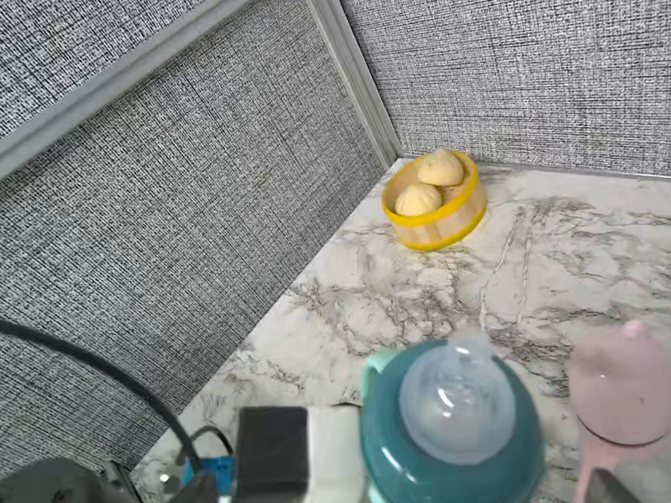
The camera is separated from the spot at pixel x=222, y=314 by 80.5 cm.
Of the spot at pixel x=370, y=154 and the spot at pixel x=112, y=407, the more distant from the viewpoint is the spot at pixel x=370, y=154.
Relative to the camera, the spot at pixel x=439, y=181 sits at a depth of 67.5 cm.
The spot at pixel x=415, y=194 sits 67.3 cm from the camera.
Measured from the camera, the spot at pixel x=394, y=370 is 15.0 cm away.
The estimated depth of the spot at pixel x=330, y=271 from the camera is 77.8 cm.
